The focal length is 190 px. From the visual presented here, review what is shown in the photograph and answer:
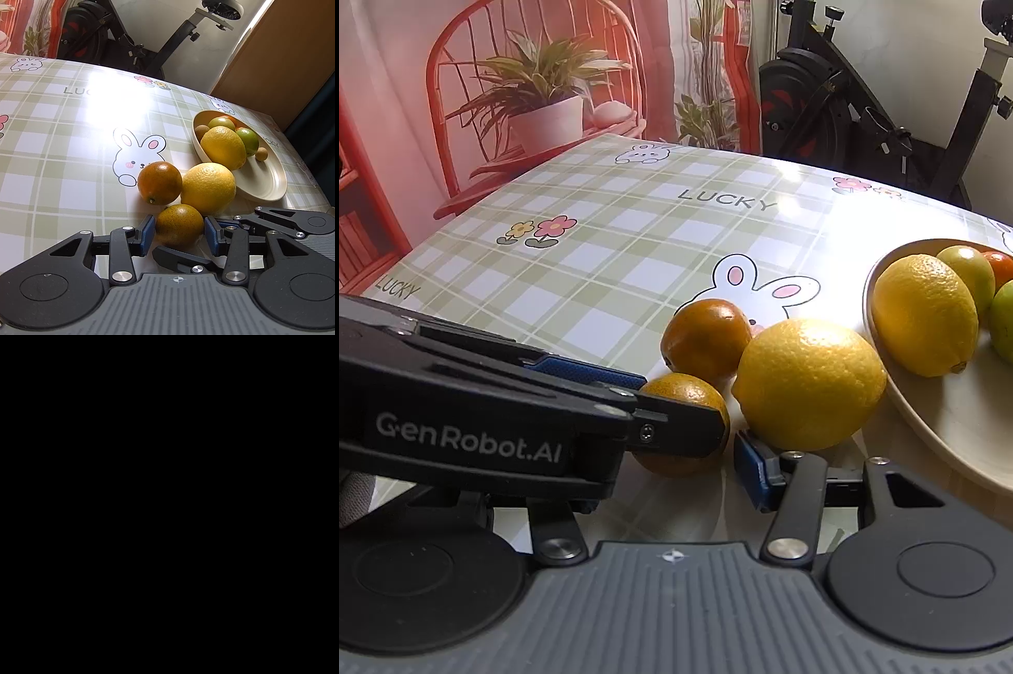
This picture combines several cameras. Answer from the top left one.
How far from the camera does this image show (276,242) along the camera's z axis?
0.077m

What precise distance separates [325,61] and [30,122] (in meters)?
0.781

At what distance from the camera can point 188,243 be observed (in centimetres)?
14.0

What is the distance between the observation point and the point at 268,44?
0.453 meters

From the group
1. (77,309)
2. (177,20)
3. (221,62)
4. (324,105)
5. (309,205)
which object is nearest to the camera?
(77,309)

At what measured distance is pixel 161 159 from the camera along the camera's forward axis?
9.32 inches

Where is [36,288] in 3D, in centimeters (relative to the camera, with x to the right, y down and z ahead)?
(-4.5, 4.0, 4.4)

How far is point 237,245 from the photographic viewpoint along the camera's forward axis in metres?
0.081

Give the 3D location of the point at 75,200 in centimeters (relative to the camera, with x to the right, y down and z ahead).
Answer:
(-8.4, 2.9, 15.8)

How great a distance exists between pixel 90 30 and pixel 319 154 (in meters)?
1.186

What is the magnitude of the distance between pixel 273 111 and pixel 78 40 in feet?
3.403

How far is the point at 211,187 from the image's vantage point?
6.74 inches

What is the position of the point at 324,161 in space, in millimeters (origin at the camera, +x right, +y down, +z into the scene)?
(498, -23, 464)

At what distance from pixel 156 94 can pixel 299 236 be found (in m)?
0.324

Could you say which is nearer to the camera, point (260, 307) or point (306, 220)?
point (260, 307)

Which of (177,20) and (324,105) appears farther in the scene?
(177,20)

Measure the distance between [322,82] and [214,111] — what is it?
0.504 meters

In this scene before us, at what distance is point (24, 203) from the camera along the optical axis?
13.4 centimetres

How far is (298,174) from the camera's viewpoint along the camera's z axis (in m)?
0.395

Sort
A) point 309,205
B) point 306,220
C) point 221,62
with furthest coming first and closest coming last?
point 221,62 > point 309,205 > point 306,220

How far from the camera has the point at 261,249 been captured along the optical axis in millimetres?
87

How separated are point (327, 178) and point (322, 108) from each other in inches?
9.78
